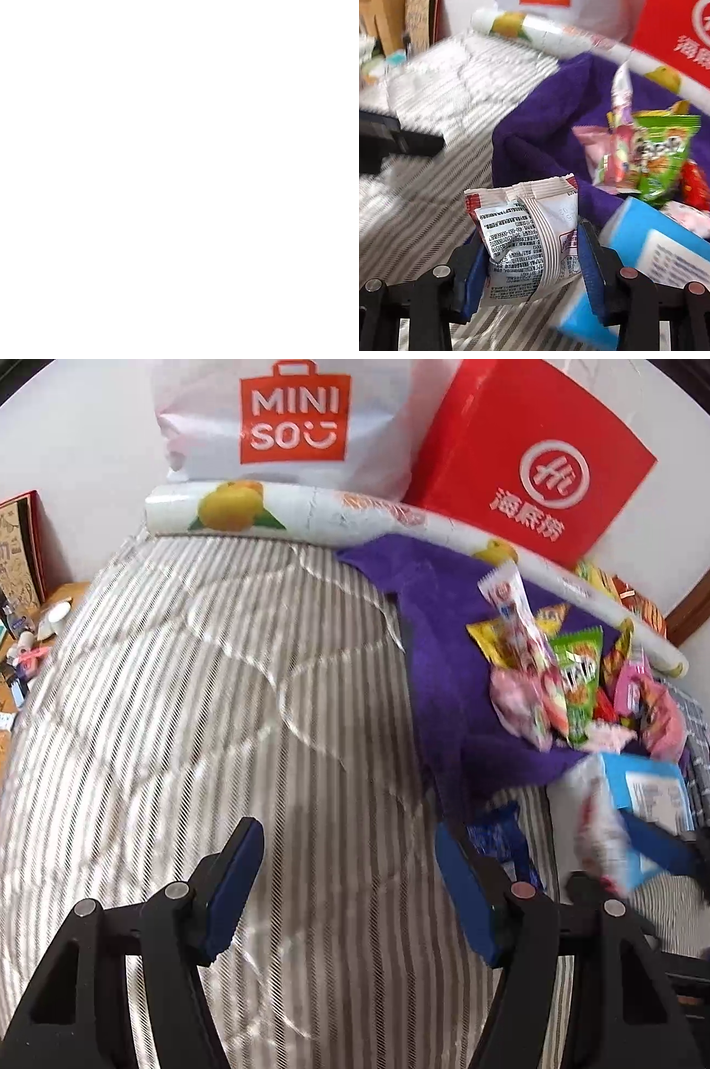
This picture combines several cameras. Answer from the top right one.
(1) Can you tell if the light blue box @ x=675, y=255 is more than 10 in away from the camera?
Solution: no
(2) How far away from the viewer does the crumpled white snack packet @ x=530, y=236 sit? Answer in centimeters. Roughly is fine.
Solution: 10 cm
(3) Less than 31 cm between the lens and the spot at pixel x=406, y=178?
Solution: yes
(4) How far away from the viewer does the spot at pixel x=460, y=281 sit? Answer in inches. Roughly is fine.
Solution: 3 in
